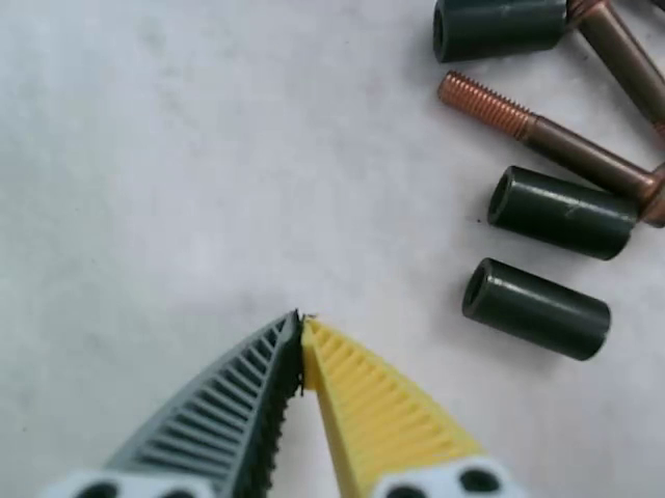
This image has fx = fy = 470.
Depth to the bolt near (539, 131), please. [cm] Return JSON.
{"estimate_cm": 14.0}

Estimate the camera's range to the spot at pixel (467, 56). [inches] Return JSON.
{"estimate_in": 5.7}

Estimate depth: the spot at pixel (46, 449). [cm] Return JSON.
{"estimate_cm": 13.9}

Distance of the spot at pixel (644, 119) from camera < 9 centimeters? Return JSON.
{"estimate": false}

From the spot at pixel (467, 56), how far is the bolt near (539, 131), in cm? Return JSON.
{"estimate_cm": 3.2}

